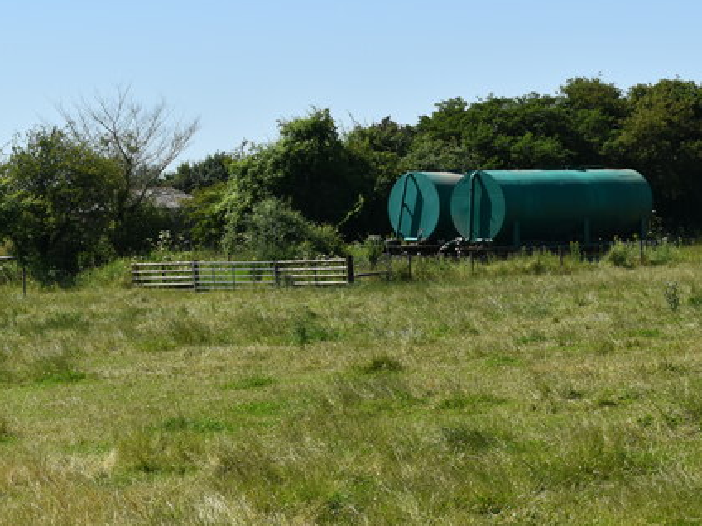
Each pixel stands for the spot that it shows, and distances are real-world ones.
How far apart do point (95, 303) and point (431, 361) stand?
19516 mm

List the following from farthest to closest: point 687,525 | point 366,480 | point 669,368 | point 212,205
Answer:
point 212,205
point 669,368
point 366,480
point 687,525

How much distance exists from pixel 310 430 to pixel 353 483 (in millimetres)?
2432

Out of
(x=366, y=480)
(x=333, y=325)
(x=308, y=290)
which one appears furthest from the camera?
(x=308, y=290)

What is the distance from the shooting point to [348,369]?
58.0 feet

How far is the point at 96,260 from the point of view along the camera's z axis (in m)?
54.6

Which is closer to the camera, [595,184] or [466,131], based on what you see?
[595,184]

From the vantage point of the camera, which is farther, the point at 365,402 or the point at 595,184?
the point at 595,184

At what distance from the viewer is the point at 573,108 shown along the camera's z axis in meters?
69.7

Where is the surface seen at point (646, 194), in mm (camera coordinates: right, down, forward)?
(12892, -3001, 51171)

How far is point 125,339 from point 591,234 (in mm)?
30671

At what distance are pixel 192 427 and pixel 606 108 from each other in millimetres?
59001

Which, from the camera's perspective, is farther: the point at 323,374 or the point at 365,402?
the point at 323,374

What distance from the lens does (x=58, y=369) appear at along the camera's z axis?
767 inches

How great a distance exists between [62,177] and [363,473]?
45.4 metres

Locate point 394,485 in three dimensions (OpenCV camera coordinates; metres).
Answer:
(0.36, 1.85, 9.82)

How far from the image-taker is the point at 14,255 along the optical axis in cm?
5381

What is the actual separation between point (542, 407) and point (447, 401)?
1.26 m

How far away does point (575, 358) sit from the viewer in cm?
1763

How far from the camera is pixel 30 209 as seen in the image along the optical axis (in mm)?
52313

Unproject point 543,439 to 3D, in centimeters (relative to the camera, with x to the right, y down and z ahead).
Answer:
(188, 172, 1146)

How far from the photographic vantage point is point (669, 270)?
36617 mm

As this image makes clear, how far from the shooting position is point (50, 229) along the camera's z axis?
53852 millimetres
